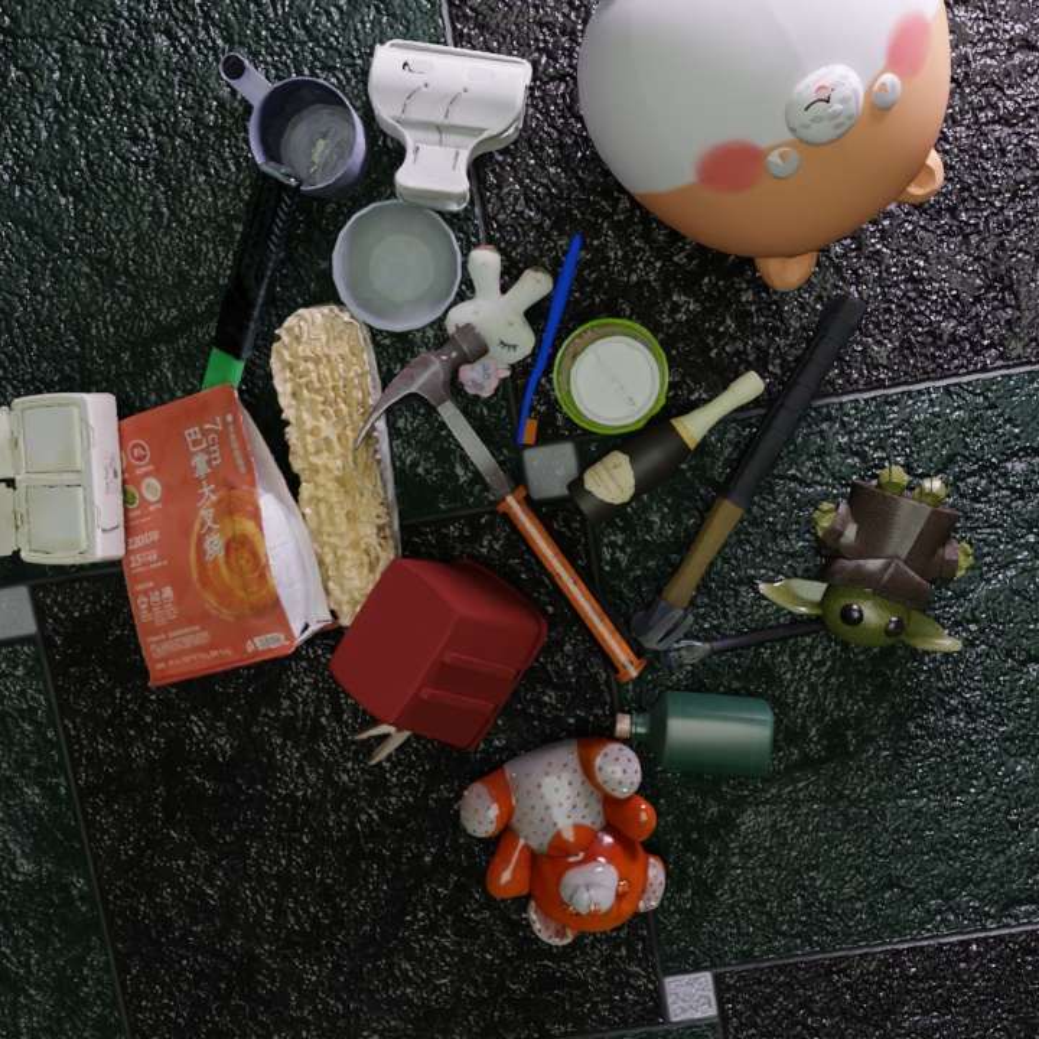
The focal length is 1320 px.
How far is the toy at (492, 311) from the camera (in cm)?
110.7
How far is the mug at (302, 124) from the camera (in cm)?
105.6
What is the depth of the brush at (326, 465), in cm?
111.9
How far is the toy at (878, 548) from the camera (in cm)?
110.4
